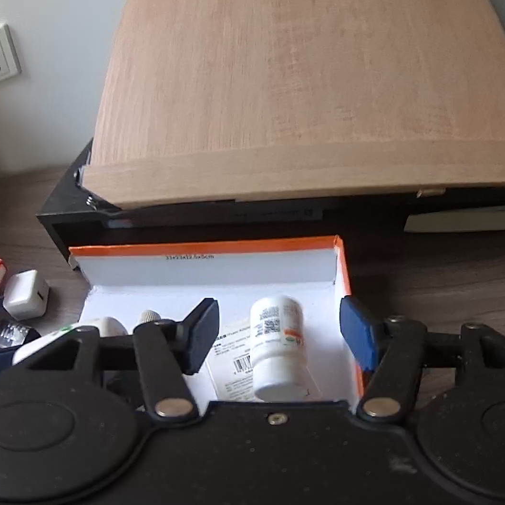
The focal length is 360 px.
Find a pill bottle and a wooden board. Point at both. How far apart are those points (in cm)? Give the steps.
Pill bottle: at (279, 364), depth ≈ 17.6 cm
Wooden board: at (298, 54), depth ≈ 26.9 cm
Difference across the image ≈ 21.1 cm
Depth difference = 26.9 − 17.6 = 9.3 cm
Total distance = √(difference across the image² + depth difference²) = √(21.1² + 9.3²) = 23.1 cm
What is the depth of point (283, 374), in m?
0.172
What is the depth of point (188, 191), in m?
0.236
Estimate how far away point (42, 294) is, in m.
0.279
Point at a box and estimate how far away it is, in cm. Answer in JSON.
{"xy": [131, 280], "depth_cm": 28.4}
